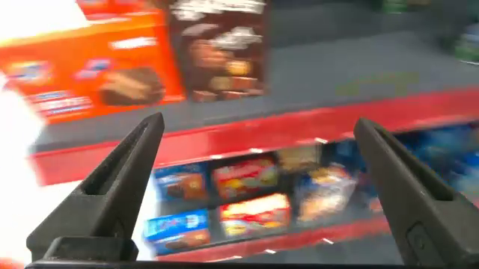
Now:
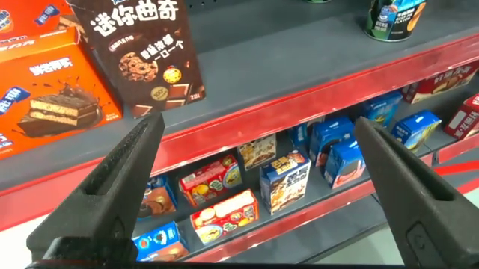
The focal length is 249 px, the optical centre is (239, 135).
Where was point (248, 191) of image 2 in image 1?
[282, 195]
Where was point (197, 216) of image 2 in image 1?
[225, 208]
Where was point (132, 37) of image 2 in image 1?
[208, 25]
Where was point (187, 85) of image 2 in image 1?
[250, 79]
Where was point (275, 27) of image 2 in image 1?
[344, 33]
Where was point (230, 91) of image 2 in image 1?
[290, 92]
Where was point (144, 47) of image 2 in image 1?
[218, 36]
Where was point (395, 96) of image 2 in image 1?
[466, 129]
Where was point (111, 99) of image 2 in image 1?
[177, 82]
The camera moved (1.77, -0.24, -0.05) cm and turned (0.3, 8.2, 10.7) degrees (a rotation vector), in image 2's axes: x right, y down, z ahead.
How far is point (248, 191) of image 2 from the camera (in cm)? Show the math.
Same point in image 1: (282, 195)
Lens distortion: small
Without the rotation = (282, 195) rotated by (-0.3, -8.2, -10.7) degrees = (256, 190)
Shift in x = 256 - 248 = 8 px, too small to triangulate
Depth ≈ 55.7 cm
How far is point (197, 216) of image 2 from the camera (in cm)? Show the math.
Same point in image 1: (225, 208)
Lens distortion: small
Without the rotation = (225, 208) rotated by (-0.3, -8.2, -10.7) degrees = (203, 215)
Shift in x = 203 - 197 = 6 px, too small to triangulate
Depth ≈ 54.0 cm
